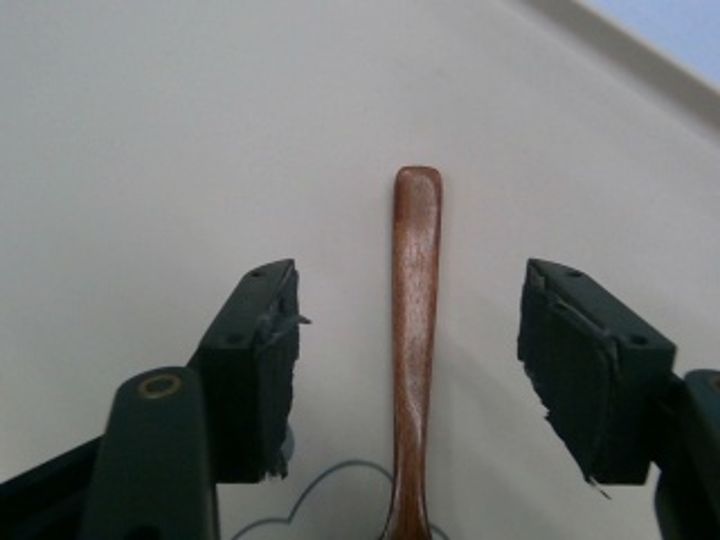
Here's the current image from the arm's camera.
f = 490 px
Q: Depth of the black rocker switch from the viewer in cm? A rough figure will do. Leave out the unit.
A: not visible
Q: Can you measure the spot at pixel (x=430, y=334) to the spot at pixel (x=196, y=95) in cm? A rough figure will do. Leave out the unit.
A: 13
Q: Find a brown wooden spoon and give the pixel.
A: (x=415, y=313)
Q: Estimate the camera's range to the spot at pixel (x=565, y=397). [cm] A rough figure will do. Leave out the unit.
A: 8
